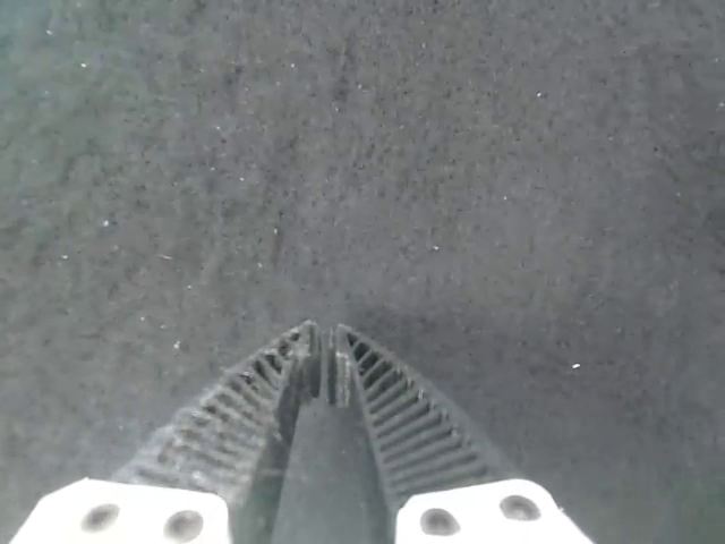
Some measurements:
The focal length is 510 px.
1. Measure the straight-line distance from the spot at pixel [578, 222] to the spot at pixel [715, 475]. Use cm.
7.2 cm
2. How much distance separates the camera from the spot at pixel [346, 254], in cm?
13.6 cm
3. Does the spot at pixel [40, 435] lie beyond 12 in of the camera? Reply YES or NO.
NO
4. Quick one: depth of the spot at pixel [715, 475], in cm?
12.9 cm
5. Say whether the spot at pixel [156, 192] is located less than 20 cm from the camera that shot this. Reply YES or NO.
YES
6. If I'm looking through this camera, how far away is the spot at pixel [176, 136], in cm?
14.0 cm
